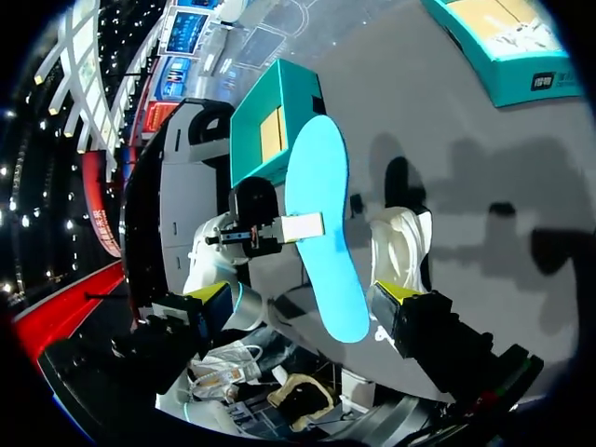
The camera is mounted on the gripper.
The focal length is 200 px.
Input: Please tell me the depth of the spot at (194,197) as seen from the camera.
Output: 2.276 metres.
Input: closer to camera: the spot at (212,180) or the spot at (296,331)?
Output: The spot at (296,331).
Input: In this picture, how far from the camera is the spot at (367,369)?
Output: 0.396 metres.
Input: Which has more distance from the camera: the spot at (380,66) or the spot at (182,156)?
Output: The spot at (182,156).
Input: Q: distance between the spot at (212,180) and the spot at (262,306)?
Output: 2.462 metres.
